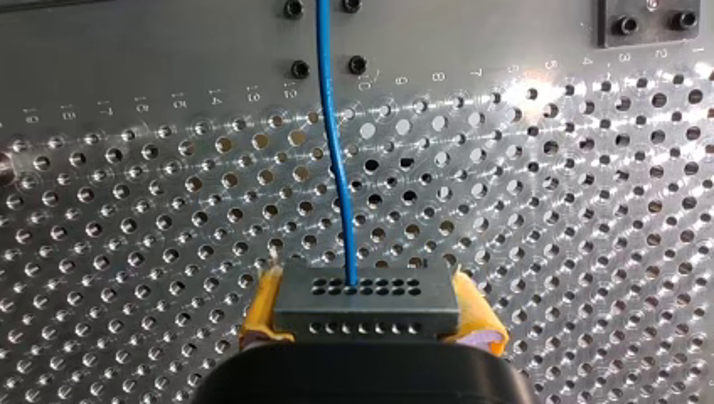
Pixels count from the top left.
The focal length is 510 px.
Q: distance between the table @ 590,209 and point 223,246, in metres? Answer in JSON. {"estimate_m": 0.213}
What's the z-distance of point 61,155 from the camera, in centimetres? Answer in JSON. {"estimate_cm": 27.9}
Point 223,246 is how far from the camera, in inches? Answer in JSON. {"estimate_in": 11.5}
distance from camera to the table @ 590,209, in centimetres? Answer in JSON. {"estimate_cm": 29.4}
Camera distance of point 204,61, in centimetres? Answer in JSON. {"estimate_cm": 26.9}
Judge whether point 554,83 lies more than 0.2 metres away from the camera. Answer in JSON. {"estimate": true}
